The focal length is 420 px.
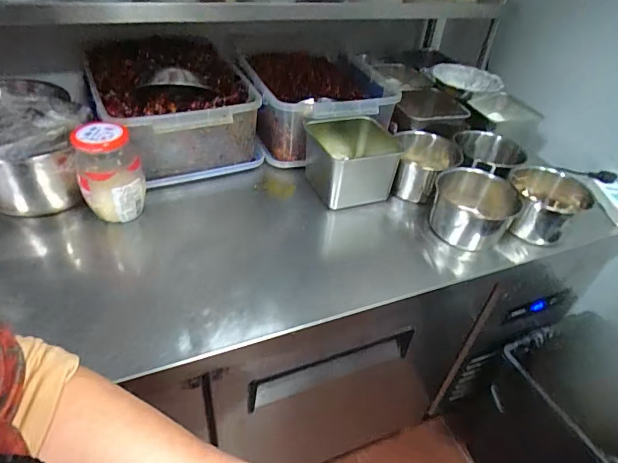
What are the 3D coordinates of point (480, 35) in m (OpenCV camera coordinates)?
(0.413, -0.472, 1.016)

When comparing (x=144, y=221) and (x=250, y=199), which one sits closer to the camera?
(x=144, y=221)

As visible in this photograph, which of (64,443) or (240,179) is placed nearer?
(64,443)

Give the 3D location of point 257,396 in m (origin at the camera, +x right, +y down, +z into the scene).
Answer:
(-0.086, 0.275, 0.701)

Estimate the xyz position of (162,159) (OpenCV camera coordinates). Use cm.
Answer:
(-28.0, -13.7, 80.7)

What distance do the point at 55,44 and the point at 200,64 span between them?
0.900ft

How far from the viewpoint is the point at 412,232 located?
77.4 cm

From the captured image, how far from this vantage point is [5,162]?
24.64 inches

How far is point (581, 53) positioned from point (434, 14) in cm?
32.2

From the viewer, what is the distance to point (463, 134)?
893 millimetres

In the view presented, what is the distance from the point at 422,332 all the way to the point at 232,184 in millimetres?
468

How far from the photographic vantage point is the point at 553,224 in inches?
29.42

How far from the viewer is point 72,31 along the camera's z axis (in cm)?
77.9

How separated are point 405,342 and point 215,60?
68.3 cm

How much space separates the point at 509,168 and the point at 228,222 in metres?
0.543

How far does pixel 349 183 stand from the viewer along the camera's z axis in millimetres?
779

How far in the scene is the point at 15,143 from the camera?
0.643 meters

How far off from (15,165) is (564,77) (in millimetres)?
1091

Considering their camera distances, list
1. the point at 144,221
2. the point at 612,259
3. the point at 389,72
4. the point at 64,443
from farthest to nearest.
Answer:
the point at 389,72 > the point at 612,259 > the point at 144,221 > the point at 64,443

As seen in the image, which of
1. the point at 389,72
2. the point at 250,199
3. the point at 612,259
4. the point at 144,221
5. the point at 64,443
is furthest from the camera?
the point at 389,72

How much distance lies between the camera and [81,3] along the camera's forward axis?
659mm

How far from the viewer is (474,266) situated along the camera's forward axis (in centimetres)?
72.6

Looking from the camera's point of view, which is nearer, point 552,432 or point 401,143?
point 401,143
